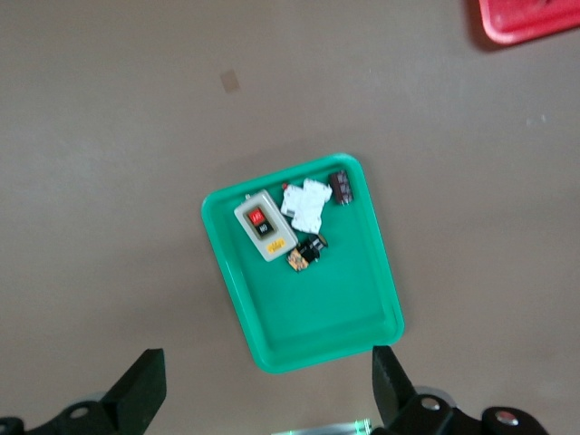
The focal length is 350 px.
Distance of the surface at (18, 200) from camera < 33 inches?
yep
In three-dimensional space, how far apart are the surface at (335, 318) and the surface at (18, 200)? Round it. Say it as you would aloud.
twenty-three inches
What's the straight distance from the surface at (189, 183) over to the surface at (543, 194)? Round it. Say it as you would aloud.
twenty-two inches
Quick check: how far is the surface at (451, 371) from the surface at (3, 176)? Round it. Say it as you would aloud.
thirty-three inches
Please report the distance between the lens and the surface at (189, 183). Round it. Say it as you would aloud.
twenty-three inches
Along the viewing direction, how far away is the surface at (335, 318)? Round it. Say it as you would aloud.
twenty-four inches
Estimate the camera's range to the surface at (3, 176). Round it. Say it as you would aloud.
twenty-three inches
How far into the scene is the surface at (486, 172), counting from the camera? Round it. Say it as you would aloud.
twenty-two inches
